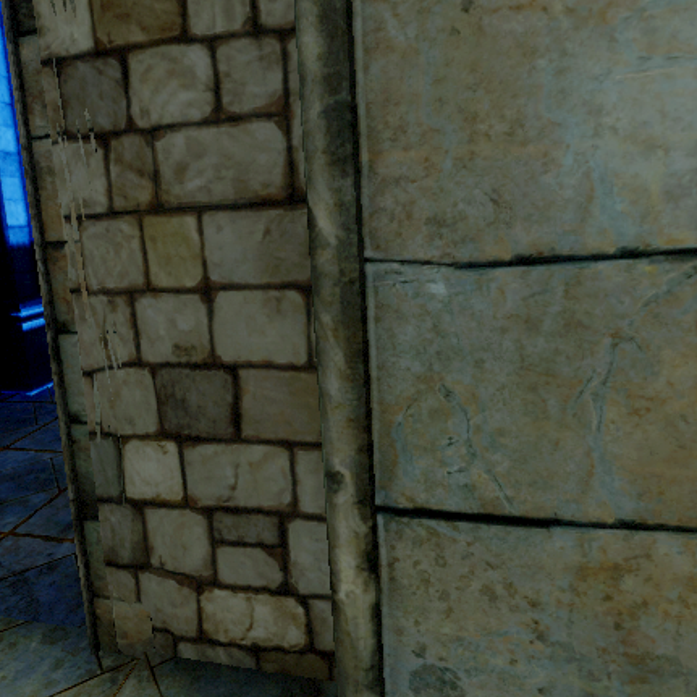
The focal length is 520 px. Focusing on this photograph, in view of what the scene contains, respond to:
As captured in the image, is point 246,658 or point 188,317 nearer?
point 188,317

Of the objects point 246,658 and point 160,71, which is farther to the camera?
point 246,658

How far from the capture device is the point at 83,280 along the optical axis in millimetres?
2235

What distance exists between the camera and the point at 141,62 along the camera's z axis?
192cm

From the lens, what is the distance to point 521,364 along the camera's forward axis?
96 cm

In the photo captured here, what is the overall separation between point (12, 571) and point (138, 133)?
9.61 feet

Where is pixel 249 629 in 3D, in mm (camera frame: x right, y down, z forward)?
(-474, 1290, 2567)

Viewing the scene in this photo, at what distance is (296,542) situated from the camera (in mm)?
2391

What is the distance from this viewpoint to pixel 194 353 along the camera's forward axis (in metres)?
2.24

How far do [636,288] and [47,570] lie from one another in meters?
3.72

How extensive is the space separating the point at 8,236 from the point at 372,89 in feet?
24.3

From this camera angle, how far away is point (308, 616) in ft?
8.16

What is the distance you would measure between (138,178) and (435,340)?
1658 millimetres

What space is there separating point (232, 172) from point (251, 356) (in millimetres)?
771

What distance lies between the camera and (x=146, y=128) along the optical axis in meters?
2.00

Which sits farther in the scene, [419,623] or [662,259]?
[419,623]

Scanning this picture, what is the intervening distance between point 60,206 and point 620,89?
2190mm

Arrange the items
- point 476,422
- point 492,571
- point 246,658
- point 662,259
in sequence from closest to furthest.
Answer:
point 662,259
point 476,422
point 492,571
point 246,658

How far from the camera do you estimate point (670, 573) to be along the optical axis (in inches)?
40.3

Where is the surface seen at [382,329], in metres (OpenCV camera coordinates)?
(0.06, -0.04, 0.99)

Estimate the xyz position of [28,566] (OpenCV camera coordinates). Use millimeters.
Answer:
(-2063, 1377, 3363)

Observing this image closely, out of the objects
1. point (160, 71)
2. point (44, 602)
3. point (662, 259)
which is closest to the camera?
point (662, 259)

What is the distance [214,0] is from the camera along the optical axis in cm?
181
